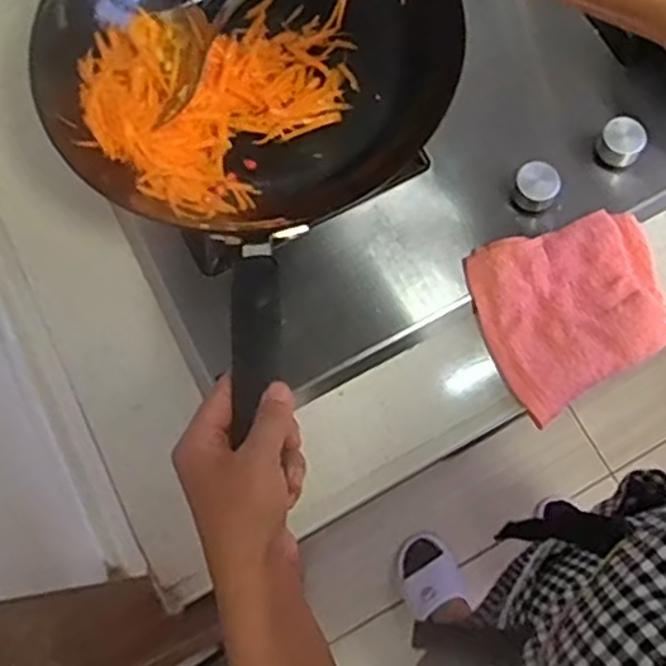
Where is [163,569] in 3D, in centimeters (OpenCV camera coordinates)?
(-12.9, 18.0, 62.1)

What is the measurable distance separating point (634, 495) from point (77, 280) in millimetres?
484

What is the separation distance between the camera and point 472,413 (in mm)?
638

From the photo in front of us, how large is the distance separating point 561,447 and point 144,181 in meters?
1.03

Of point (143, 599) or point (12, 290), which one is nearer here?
point (143, 599)

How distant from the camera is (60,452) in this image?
0.60 meters

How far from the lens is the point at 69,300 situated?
67.1 cm

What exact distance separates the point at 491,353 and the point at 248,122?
27.8cm

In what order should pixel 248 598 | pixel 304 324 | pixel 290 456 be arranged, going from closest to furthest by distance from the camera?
1. pixel 248 598
2. pixel 290 456
3. pixel 304 324

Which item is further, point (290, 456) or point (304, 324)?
point (304, 324)

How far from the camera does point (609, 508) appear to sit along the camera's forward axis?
1.855 feet

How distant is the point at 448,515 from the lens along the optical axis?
1377mm

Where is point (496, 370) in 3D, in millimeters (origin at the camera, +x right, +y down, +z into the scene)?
(136, 31, 636)

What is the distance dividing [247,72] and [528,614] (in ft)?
1.49

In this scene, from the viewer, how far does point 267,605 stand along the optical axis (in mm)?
406

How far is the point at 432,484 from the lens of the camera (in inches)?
54.82

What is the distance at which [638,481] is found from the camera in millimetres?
571

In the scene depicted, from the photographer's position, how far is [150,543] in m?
0.63

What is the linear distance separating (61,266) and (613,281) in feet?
1.55

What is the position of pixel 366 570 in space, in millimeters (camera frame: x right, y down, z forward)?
(59, 402, 1351)

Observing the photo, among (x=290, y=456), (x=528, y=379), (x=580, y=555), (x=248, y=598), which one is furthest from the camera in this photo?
(x=528, y=379)

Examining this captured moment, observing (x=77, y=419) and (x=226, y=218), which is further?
(x=77, y=419)

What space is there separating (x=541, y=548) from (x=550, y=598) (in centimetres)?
4.3
